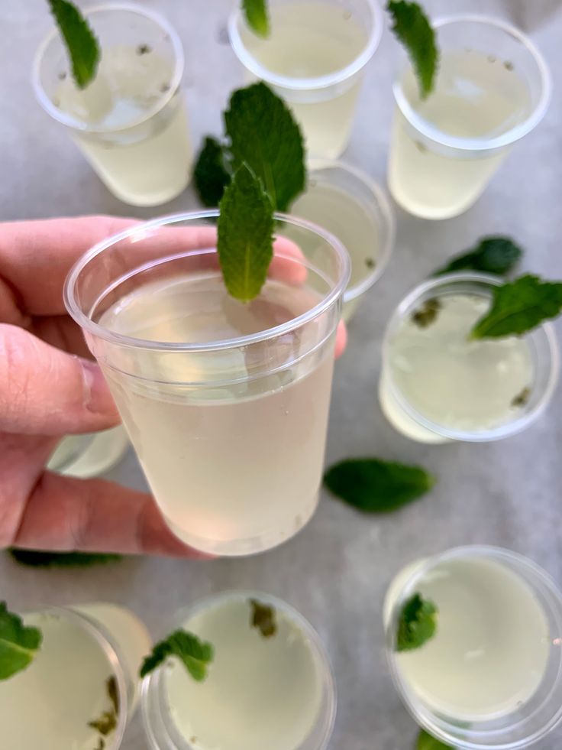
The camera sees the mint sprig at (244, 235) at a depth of 210 mm.
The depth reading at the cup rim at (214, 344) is 190 mm.
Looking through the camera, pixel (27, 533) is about 279 mm away.
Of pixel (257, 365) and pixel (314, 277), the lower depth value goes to pixel (257, 365).
